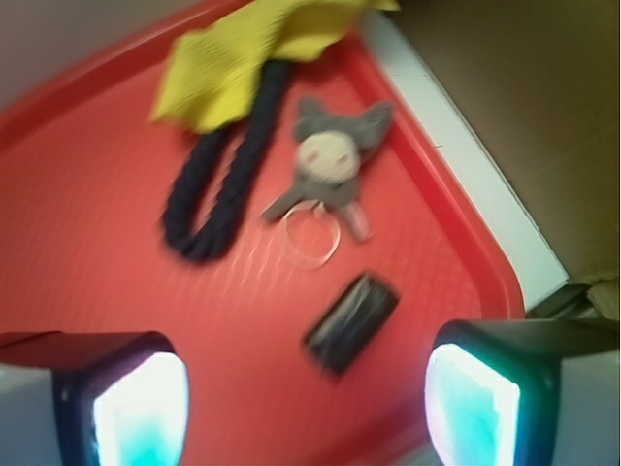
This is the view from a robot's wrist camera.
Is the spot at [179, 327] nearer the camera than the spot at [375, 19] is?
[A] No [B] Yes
[B] Yes
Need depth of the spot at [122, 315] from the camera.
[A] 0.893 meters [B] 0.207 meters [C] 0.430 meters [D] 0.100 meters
[B] 0.207 meters
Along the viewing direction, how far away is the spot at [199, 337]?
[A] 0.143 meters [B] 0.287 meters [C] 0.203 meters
[C] 0.203 meters
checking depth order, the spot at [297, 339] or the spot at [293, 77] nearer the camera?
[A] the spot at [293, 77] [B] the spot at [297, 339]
[B] the spot at [297, 339]
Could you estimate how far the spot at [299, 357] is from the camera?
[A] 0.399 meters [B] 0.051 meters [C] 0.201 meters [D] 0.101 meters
[C] 0.201 meters
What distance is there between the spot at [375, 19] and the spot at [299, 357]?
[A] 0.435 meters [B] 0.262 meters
[B] 0.262 meters
